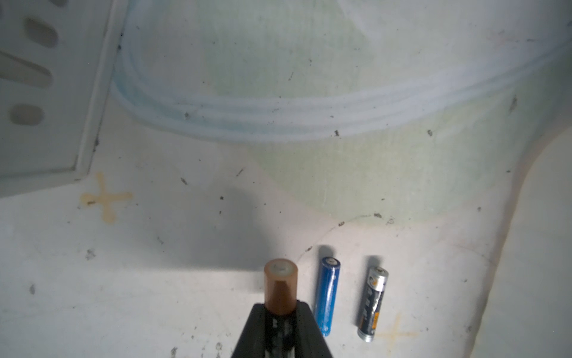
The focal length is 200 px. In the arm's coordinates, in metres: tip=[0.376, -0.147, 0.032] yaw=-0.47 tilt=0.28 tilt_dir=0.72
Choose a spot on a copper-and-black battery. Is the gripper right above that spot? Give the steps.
Copper-and-black battery: pixel (280, 288)
Where the gripper would land: (280, 302)
Error right in the picture ~ -0.001 m
Error up in the picture ~ 0.016 m
Picture right, in the arm's axes = (cos(yaw), sin(yaw)) = (cos(-0.47), sin(-0.47)) = (0.892, -0.453)
Picture up, in the arm's axes = (-sin(yaw), cos(yaw)) = (0.453, 0.892)
Move = error right * picture right + error up * picture up = -0.001 * (0.892, -0.453) + 0.016 * (0.453, 0.892) = (0.006, 0.015) m
Goal = tip + move = (0.376, -0.147) + (0.006, 0.015) = (0.382, -0.132) m
Distance to move = sqrt(0.006**2 + 0.015**2) = 0.016 m
Lined up (within 0.02 m)? 0.016 < 0.02, so yes
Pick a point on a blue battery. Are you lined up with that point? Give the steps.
Blue battery: pixel (328, 294)
Where the gripper would land: (280, 302)
Error right in the picture ~ 0.027 m
Error up in the picture ~ -0.007 m (measured parallel to the ground, though from here the point appears above the landing spot)
Picture right, in the arm's axes = (cos(yaw), sin(yaw)) = (cos(-0.47), sin(-0.47)) = (0.892, -0.453)
Picture up, in the arm's axes = (-sin(yaw), cos(yaw)) = (0.453, 0.892)
Move = error right * picture right + error up * picture up = 0.027 * (0.892, -0.453) + (-0.007) * (0.453, 0.892) = (0.021, -0.018) m
Goal = tip + move = (0.376, -0.147) + (0.021, -0.018) = (0.397, -0.165) m
Distance to move = sqrt(0.021**2 + (-0.018)**2) = 0.028 m
Lined up (within 0.02 m)? 0.028 >= 0.02, so no
